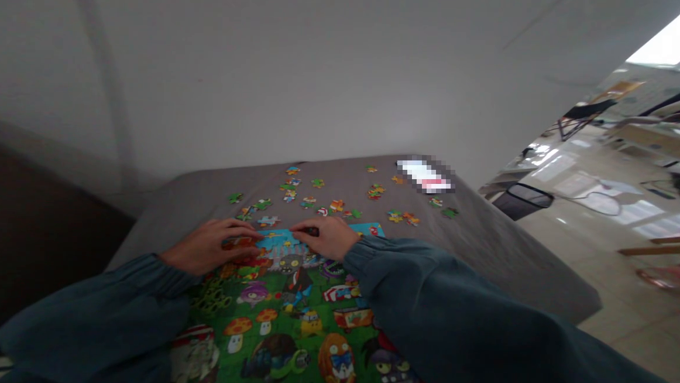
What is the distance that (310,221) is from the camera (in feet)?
0.96

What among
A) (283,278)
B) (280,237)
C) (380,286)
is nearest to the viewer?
(380,286)

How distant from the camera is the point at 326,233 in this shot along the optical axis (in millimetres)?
271

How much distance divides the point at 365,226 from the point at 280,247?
0.16 meters

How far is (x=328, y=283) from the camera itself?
0.879 feet

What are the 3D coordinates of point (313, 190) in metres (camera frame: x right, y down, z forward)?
(-0.060, -0.002, 0.424)

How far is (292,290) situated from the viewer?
0.26 metres

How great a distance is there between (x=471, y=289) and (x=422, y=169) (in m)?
0.39

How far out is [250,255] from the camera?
290mm

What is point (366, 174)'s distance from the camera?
48.3cm

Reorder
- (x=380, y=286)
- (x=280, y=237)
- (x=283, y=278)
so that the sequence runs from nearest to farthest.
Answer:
(x=380, y=286) → (x=283, y=278) → (x=280, y=237)

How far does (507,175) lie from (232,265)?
1.54 metres

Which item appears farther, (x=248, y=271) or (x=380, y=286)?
(x=248, y=271)

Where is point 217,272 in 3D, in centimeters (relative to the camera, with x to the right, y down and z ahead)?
(-17.8, 15.5, 27.2)

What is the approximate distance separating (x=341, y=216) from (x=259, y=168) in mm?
273

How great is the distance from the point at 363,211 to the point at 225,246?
0.851 ft

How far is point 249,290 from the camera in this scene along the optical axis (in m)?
0.25

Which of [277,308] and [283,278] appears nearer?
[277,308]

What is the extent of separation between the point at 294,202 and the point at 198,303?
0.24 metres

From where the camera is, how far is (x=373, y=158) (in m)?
0.56

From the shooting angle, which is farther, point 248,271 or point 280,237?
point 280,237

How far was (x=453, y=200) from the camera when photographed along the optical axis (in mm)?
424

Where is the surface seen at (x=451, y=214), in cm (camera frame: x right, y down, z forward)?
(23.2, 6.5, 39.0)
